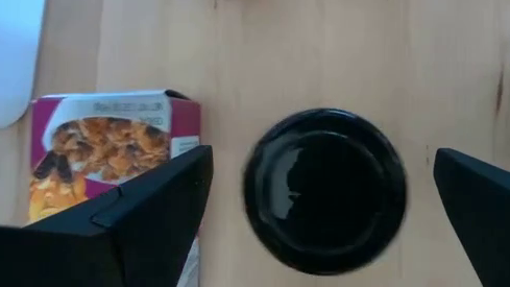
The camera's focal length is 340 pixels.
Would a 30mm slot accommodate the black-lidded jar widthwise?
No
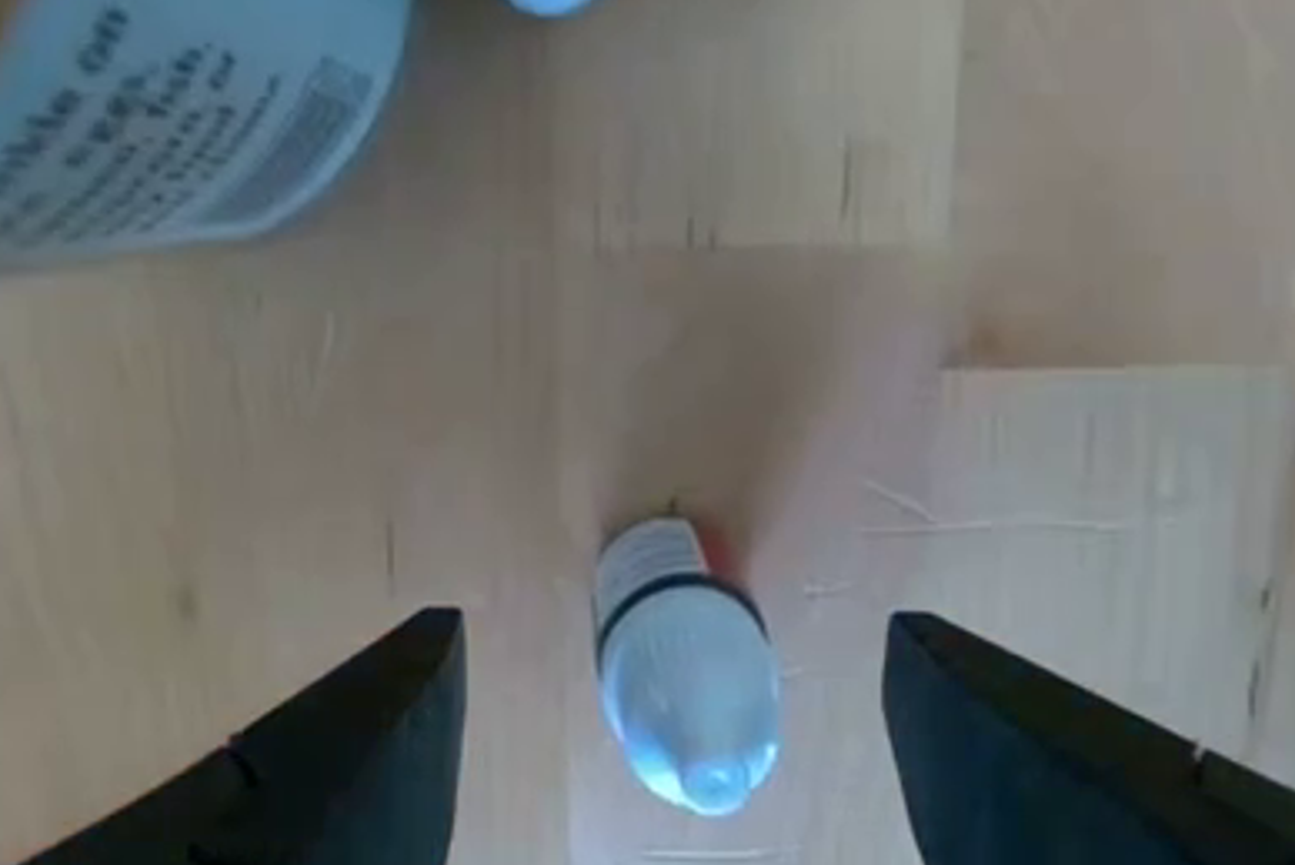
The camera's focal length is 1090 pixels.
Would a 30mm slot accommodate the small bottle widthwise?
Yes
